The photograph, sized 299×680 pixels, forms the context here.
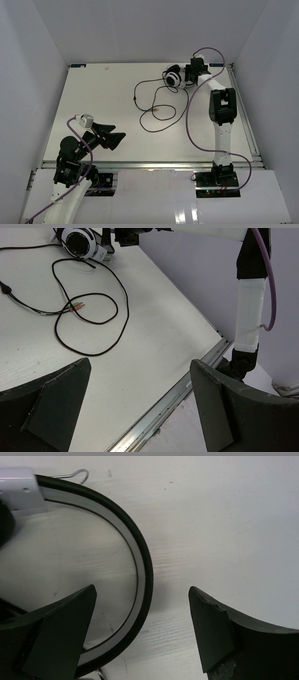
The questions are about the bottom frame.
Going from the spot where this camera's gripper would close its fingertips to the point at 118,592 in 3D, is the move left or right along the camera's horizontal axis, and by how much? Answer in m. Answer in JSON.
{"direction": "left", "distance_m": 0.026}

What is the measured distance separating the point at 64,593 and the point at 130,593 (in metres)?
0.064

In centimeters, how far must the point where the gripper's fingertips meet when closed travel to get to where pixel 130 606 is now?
4.5

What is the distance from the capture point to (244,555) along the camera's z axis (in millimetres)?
204

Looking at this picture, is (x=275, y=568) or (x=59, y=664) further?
(x=275, y=568)

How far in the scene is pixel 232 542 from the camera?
20.2 cm

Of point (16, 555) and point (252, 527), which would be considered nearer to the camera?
point (16, 555)

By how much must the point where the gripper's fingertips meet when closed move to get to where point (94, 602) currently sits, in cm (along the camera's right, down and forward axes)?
(-4.0, 1.0, 0.4)

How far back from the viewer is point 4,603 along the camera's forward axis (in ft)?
0.555

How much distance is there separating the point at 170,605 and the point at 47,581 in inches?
4.88

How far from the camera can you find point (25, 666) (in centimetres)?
6.8

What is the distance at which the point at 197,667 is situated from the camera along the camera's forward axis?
7.83 inches

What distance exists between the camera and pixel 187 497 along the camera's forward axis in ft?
0.636

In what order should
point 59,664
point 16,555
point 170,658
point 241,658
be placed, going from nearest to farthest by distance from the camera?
point 241,658 < point 59,664 < point 16,555 < point 170,658

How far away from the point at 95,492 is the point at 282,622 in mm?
245

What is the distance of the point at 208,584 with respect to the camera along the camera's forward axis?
0.653 ft

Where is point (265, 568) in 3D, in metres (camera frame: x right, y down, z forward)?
(0.133, -0.002, 0.209)

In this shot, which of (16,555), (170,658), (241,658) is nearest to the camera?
(241,658)

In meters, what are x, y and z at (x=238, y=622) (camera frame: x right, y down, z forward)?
(0.038, 0.022, 0.079)

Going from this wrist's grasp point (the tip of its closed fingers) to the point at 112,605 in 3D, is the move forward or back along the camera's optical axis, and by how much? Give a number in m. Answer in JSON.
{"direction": "forward", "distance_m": 0.035}

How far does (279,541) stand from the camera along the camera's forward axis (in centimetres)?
21.1

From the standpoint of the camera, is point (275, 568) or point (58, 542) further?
point (275, 568)

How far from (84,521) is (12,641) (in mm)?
141

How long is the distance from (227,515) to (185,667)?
17.3cm

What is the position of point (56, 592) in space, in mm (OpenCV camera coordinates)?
(-91, 22, 177)

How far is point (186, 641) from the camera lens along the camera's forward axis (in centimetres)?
19.7

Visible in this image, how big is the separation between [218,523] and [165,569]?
0.078 meters
